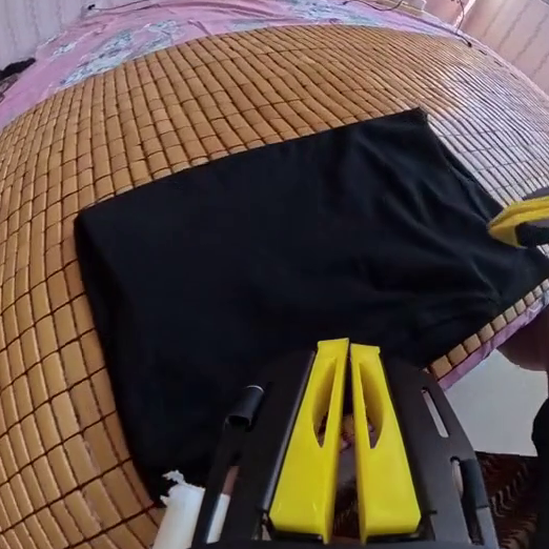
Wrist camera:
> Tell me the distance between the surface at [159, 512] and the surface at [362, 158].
45.6 centimeters
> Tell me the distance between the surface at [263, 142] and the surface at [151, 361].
31.7 centimeters
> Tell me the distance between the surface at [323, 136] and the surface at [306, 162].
6.3 centimeters
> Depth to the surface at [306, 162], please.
37.9 centimeters
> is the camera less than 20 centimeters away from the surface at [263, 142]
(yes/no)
no
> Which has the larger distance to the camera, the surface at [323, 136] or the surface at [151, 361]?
the surface at [323, 136]
